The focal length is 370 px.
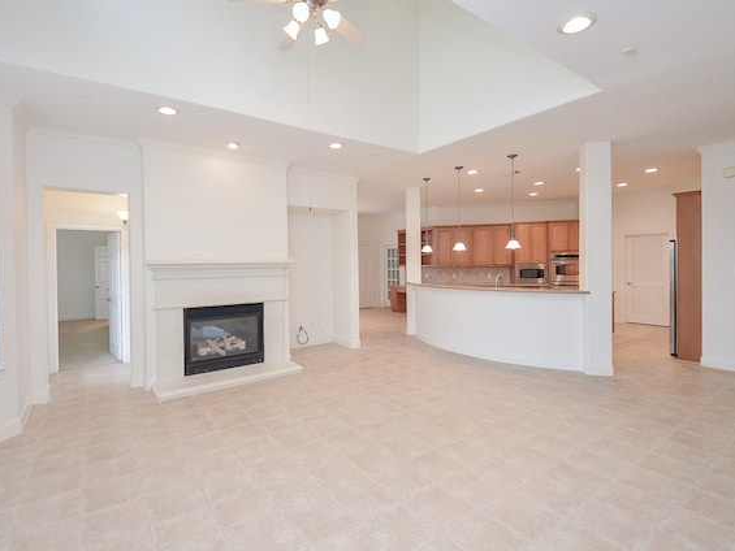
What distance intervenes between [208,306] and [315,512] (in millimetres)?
3122

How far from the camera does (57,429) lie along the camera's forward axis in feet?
10.2

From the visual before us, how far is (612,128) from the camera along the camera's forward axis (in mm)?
4301

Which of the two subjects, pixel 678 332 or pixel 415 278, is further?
pixel 415 278

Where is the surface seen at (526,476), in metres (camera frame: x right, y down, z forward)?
(1.03, 1.31, 2.49)

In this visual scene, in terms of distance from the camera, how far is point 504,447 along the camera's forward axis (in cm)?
287

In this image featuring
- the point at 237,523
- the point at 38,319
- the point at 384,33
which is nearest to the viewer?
the point at 237,523

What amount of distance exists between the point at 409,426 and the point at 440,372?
1715 mm

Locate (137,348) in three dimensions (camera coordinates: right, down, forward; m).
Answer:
(-2.75, 0.88, 4.31)

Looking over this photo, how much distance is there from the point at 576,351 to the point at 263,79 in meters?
4.90

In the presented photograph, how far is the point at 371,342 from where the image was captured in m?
6.67

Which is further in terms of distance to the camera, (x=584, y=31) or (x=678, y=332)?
(x=678, y=332)

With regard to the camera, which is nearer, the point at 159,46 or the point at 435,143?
the point at 159,46

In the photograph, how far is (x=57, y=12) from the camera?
8.95 ft

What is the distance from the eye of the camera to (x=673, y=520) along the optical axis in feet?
6.90

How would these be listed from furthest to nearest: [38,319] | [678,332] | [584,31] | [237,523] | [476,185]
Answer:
1. [476,185]
2. [678,332]
3. [38,319]
4. [584,31]
5. [237,523]

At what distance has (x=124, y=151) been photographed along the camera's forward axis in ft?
13.7

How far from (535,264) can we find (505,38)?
6.09 meters

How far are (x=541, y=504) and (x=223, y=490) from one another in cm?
191

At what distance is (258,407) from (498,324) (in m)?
3.49

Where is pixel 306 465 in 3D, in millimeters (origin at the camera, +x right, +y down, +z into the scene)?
(-432, 1333, 2592)

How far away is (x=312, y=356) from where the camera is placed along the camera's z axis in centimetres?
565

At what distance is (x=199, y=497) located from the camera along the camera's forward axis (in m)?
2.22
